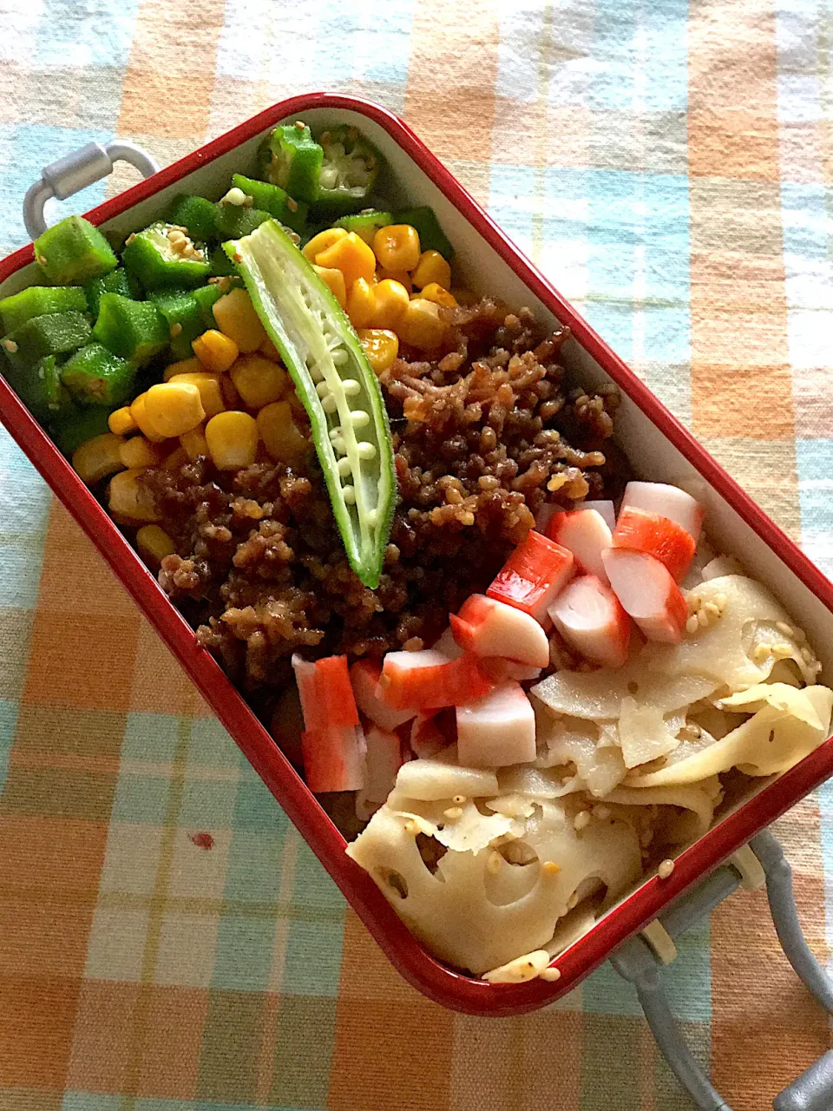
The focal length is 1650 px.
<question>Is the cooked minced meat's width under 11 cm?</question>
<answer>Yes.</answer>
<question>How wide do my fingers need to spread to hold the diced okra piece located at (166, 258)? Answer in a sentence.</question>
<answer>A grasp on the diced okra piece located at (166, 258) requires a jaw opening of about 1.4 cm.</answer>
<question>If you measured the cooked minced meat with a tape, what would you get along its longest side? Answer in a sentence.</question>
<answer>Measured end to end, the cooked minced meat is approximately 9.4 cm.</answer>
<question>Looking at the picture, what's the actual width of the green okra slice located at (326, 390)? Answer in a sentence.</question>
<answer>In reality, the green okra slice located at (326, 390) is 1.5 cm wide.</answer>
<question>Figure out the length of the green okra slice located at (326, 390). Answer in a sentence.</question>
<answer>Measured along its longest side, the green okra slice located at (326, 390) is about 7.4 cm.</answer>
